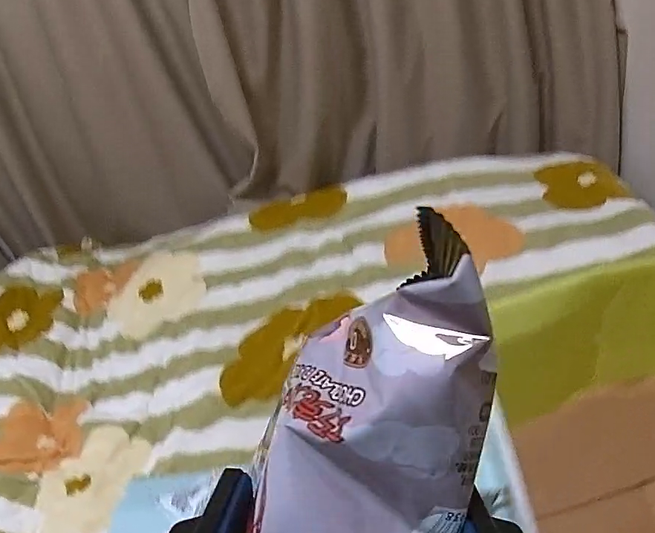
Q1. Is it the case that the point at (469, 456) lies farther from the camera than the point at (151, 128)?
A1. no

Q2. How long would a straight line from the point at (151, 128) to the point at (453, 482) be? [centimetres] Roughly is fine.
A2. 144 centimeters

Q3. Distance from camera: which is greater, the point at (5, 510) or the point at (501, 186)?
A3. the point at (501, 186)

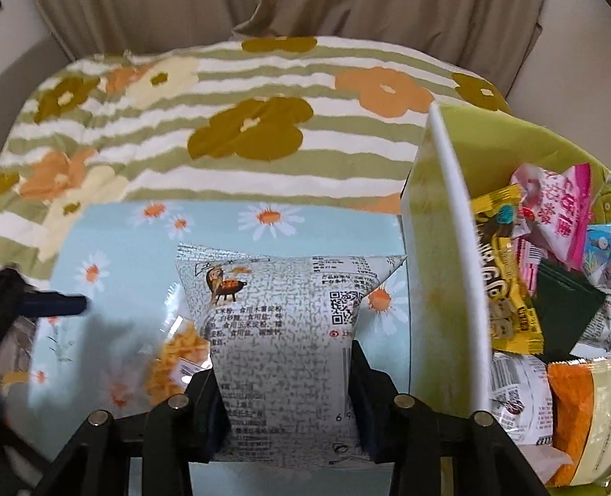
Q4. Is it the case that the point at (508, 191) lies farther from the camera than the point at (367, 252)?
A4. no

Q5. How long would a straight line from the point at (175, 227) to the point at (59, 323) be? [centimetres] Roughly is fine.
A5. 17 centimeters

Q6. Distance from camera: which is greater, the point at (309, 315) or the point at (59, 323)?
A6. the point at (59, 323)

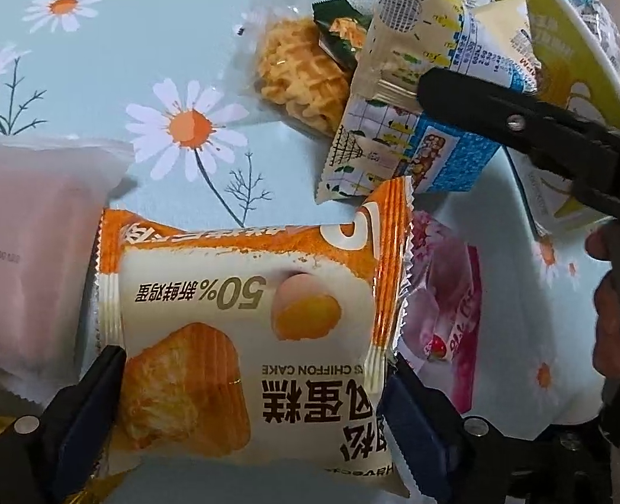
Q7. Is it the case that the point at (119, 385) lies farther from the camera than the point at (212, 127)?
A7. no

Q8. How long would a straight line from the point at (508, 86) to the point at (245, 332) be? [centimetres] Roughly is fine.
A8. 13 centimeters

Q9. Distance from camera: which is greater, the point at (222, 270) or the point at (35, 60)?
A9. the point at (35, 60)

